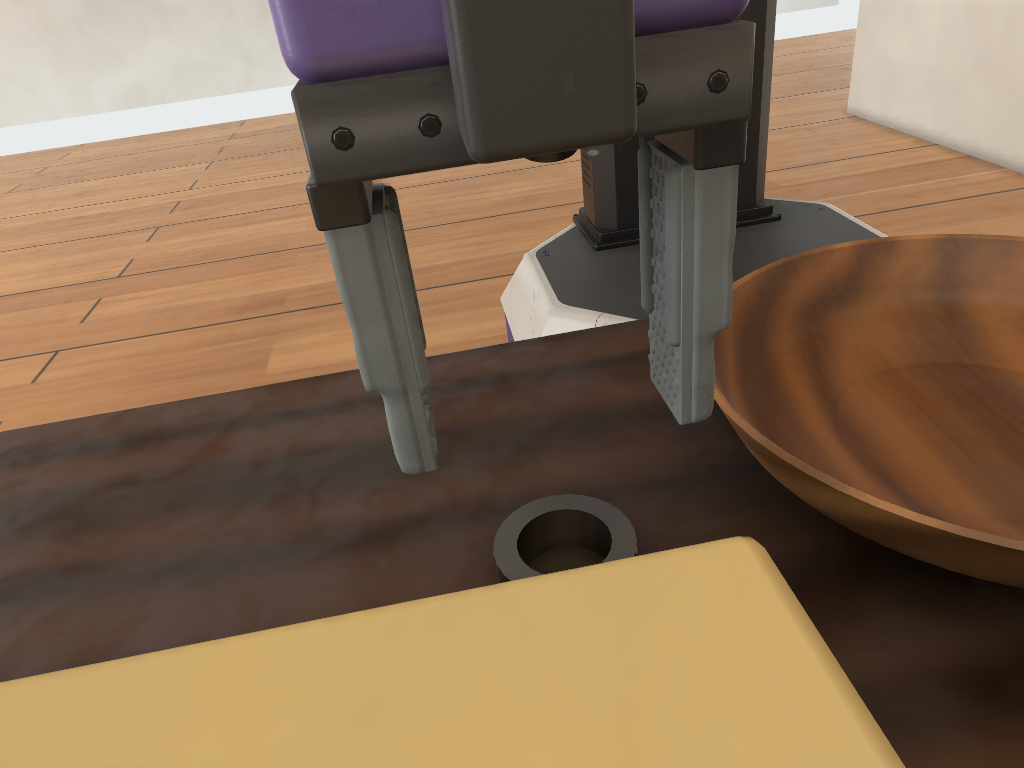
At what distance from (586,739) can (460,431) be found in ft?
0.773

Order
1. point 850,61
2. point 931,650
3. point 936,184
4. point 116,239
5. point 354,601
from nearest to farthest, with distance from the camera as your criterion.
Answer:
point 931,650 → point 354,601 → point 936,184 → point 116,239 → point 850,61

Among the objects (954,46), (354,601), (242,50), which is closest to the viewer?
(354,601)

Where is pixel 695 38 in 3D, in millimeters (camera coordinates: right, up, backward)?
(37, 70, -149)

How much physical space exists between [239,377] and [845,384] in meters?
1.147

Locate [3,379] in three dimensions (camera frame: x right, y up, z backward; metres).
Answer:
(-0.962, 0.009, -1.387)

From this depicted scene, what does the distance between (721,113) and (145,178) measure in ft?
9.730

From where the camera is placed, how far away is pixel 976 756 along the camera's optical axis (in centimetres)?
18.8

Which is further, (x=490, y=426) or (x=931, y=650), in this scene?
(x=490, y=426)

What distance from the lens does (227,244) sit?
1.921 metres

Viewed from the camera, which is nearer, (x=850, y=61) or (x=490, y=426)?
(x=490, y=426)

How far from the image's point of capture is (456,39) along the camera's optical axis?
12.3 cm

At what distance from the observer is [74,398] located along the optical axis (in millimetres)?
1288

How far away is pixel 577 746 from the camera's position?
0.354ft

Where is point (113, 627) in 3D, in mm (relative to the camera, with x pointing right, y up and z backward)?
(-142, -87, -260)

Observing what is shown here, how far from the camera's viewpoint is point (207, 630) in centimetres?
25.4

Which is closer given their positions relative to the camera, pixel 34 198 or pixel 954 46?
pixel 954 46

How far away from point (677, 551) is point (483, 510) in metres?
0.159

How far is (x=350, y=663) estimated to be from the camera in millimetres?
125

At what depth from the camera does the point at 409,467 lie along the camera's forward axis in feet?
0.667

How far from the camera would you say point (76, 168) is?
298.2cm

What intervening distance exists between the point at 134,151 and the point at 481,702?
3.590 m

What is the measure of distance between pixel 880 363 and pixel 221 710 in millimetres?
308
